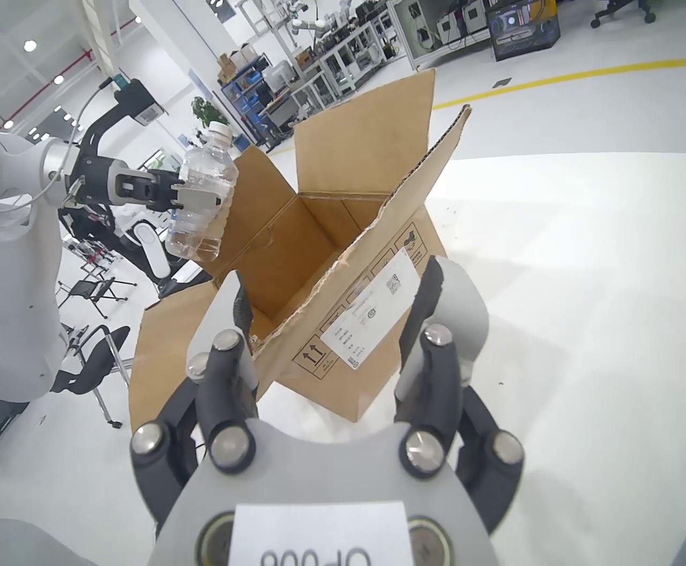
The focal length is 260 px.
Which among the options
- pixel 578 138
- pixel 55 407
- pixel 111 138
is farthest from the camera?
pixel 111 138

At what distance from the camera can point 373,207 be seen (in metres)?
0.345

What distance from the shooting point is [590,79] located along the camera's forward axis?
1357 millimetres

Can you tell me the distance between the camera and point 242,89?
4971 mm

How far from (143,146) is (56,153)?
7747 mm

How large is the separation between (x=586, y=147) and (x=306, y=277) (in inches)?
59.64

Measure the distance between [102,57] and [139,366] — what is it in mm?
8558

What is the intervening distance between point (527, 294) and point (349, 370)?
0.769 feet

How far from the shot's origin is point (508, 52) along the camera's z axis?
2.051m

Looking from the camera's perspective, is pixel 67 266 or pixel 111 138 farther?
pixel 111 138

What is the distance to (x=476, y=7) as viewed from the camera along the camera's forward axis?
2294mm

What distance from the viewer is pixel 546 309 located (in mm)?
279

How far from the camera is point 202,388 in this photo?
2.92 inches

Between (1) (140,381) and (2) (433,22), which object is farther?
(2) (433,22)

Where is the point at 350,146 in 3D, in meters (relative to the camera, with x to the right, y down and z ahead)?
(0.025, -0.175, 0.343)

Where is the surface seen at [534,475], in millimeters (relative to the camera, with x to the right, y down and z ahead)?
(175, 172, 204)

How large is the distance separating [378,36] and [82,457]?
6648 millimetres

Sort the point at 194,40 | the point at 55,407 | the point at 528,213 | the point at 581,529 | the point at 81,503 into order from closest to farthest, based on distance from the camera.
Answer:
the point at 581,529, the point at 528,213, the point at 81,503, the point at 55,407, the point at 194,40

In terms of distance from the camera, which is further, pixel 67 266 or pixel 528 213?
pixel 67 266

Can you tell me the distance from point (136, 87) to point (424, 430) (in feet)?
1.347

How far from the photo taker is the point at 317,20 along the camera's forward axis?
3.979m

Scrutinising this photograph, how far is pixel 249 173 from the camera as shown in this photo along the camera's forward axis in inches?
17.95

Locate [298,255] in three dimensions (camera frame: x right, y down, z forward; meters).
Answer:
(-0.072, -0.042, 0.543)
